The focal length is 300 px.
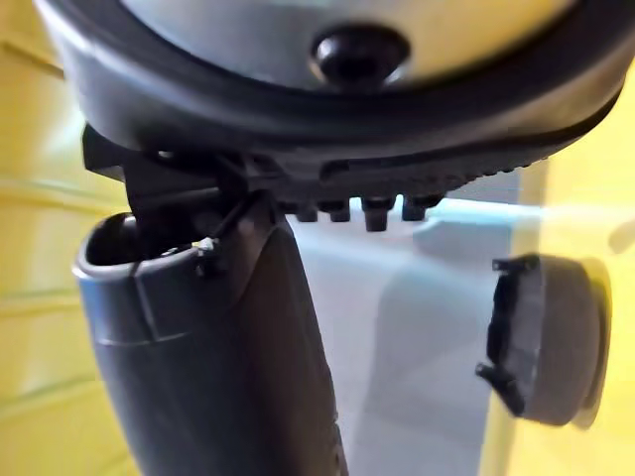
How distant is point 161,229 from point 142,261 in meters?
0.015

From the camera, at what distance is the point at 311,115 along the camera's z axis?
0.053m

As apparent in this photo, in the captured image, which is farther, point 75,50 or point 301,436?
point 301,436

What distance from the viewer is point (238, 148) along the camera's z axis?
5.9cm

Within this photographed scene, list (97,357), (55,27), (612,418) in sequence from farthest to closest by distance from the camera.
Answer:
(612,418)
(97,357)
(55,27)

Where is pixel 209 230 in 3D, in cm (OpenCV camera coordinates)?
(-2.8, -0.3, 7.3)

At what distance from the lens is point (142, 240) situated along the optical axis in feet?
0.248

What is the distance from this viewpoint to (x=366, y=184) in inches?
3.16

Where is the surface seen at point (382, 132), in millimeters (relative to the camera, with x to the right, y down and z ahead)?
(11, -20, 54)

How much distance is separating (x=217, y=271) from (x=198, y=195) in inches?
0.76

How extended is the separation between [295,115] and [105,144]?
0.183 ft

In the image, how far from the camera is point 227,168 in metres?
0.067

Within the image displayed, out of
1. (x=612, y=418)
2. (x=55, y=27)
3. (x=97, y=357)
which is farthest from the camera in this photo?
(x=612, y=418)

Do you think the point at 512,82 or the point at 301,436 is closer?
the point at 512,82

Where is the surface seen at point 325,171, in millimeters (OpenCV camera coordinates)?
(1, -17, 70)

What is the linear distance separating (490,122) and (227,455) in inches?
3.46

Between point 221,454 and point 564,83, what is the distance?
3.95 inches

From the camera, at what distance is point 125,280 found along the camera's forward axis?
5.9 centimetres

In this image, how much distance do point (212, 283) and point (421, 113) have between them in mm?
51

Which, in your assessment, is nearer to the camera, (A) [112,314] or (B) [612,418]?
(A) [112,314]

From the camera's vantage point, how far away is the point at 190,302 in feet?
0.199

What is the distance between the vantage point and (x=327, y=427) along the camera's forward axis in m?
0.088

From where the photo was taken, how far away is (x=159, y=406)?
0.066m
